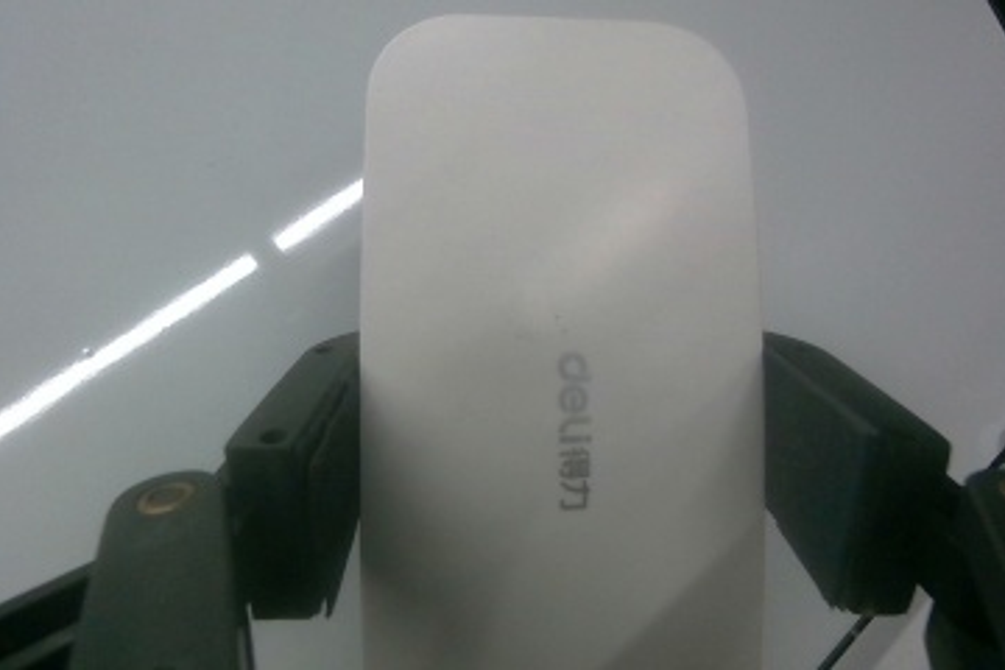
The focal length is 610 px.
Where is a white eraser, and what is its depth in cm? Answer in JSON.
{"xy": [562, 330], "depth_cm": 9.0}
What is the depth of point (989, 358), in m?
0.214
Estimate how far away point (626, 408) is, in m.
0.090
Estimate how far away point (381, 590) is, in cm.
8.7
